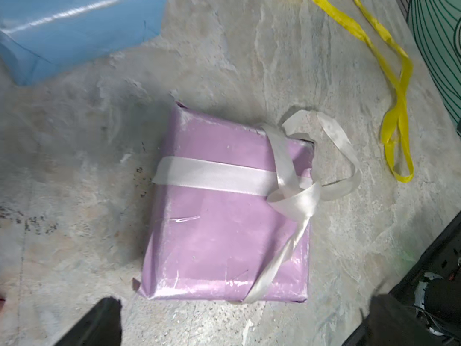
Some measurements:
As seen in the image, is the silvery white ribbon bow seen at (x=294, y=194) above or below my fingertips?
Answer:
Above.
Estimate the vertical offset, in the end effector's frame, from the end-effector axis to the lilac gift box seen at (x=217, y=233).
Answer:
7.0 cm down.
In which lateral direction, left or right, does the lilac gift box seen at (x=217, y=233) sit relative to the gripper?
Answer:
Left.
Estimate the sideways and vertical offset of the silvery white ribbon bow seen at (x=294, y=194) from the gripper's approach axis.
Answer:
4.1 cm to the right, 5.5 cm down.
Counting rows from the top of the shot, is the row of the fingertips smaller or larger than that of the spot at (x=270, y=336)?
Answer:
Smaller.
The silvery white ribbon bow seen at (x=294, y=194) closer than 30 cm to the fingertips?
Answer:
Yes.
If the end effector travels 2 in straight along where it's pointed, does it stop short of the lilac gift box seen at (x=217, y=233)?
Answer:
Yes.
